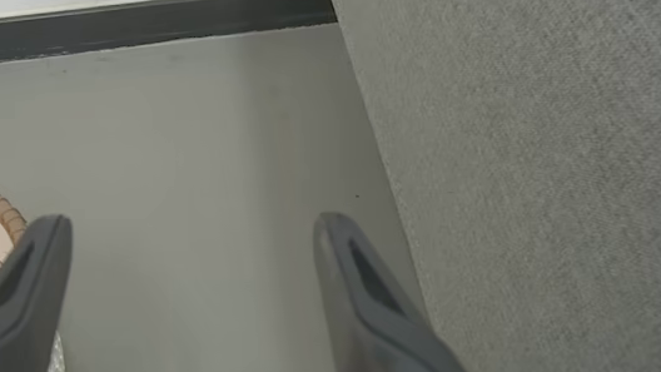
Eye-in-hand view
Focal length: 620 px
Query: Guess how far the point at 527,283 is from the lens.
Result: 22.3 cm.
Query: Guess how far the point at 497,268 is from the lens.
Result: 24.3 cm.
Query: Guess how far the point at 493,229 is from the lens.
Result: 24.5 cm.
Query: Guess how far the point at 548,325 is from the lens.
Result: 21.1 cm.
